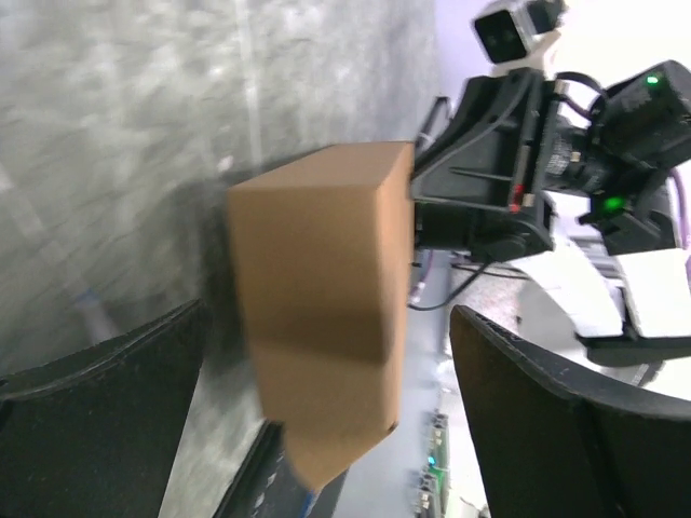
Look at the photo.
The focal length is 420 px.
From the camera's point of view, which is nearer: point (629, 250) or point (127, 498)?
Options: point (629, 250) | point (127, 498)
point (127, 498)
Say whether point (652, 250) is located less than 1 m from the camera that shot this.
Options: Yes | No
Yes
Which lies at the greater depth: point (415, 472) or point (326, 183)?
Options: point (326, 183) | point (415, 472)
point (415, 472)
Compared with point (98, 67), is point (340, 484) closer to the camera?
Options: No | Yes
No
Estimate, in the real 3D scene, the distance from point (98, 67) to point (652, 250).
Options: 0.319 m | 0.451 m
0.451 m
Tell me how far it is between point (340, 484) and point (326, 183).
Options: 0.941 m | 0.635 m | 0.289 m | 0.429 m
0.289 m
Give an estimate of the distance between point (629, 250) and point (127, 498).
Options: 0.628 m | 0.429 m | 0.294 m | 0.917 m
0.429 m
